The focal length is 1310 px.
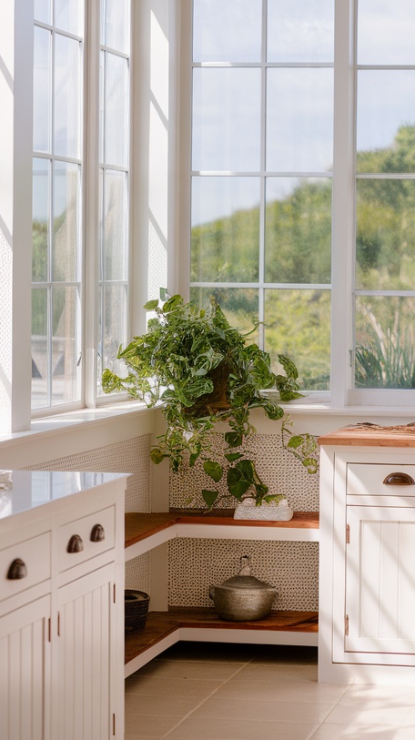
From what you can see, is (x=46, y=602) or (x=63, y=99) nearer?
(x=46, y=602)

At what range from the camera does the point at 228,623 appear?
5.48 meters

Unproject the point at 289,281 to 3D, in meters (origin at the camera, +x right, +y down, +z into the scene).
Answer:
(0.36, -0.39, 5.77)

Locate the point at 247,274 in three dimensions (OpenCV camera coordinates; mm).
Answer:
(176, -424, 5803)

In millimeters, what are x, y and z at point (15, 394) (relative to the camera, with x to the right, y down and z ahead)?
(-625, 80, 4292)

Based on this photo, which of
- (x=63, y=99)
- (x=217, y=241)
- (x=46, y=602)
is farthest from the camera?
(x=217, y=241)

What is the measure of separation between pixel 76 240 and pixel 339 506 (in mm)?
1454

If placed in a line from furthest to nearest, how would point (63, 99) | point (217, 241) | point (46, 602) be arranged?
point (217, 241)
point (63, 99)
point (46, 602)

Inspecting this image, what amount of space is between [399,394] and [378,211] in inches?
31.7

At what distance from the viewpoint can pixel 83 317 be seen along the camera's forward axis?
518cm

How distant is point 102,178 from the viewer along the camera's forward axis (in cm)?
541

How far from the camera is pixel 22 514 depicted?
3.14 metres

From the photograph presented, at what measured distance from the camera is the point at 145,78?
5749 millimetres

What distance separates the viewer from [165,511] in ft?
19.1

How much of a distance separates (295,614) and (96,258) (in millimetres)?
1762

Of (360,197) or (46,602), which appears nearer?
(46,602)

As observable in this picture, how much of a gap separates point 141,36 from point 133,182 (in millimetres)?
632

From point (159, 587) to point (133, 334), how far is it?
113 cm

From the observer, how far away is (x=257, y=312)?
19.0 ft

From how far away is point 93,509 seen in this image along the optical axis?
3.71 meters

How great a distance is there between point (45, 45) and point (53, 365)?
3.82 ft

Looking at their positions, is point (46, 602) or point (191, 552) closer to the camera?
point (46, 602)

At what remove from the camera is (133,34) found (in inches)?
224
